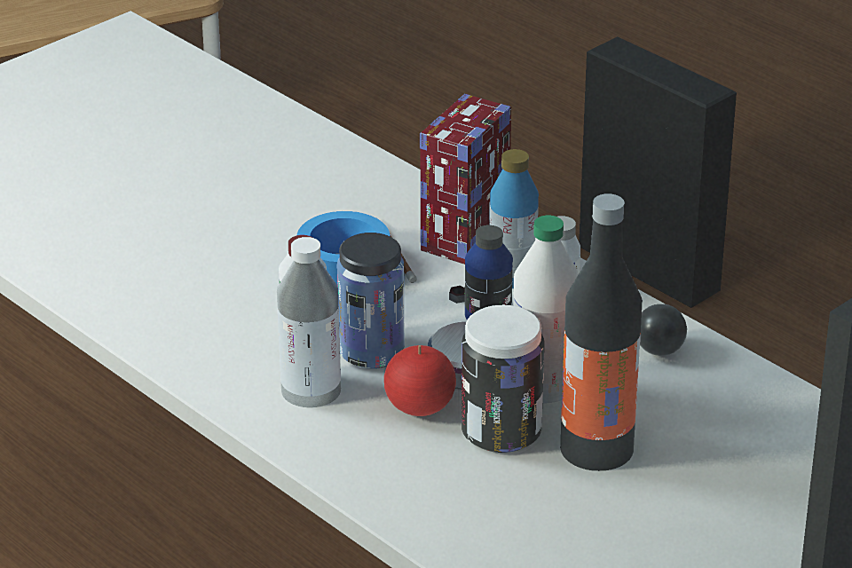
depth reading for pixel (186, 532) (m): 3.54
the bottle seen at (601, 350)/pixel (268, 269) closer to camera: bottle seen at (601, 350)
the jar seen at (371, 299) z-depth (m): 2.51
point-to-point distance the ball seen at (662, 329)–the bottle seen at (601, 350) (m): 0.23
